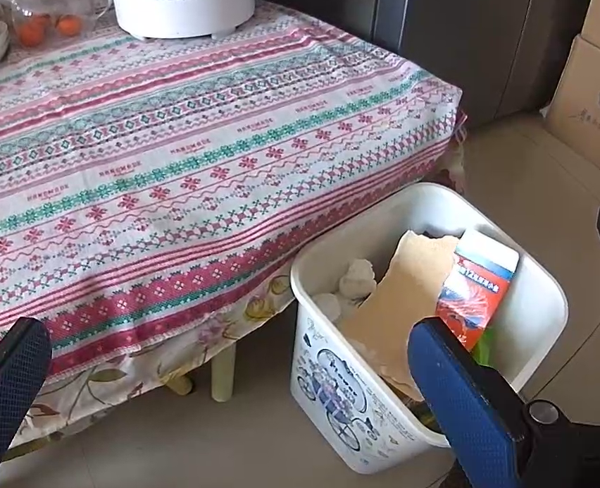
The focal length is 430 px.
Q1. Length of the straight line joining the table near [77, 173] and point [32, 307]?
A1. 6.2 inches

Q2. how far away is the table near [77, 173] from the camera in this shot
A2. 14.4 inches

Q3. Checking: how far is point [236, 197] from my camera right now?
A3. 14.5 inches

Q4. Figure out the depth difference between point [584, 70] and the closer point [245, 475]
A4. 17.8 inches

Q5. How far back is point [184, 56] relative to point [32, 307], as seen by the camera?
A5. 10.7 inches

Q6. How far is point [370, 75] from where the picture was taken?
A6. 20.5 inches

Q7. How far away does point [87, 89] sit from the point where this was shot?
A7. 18.4 inches

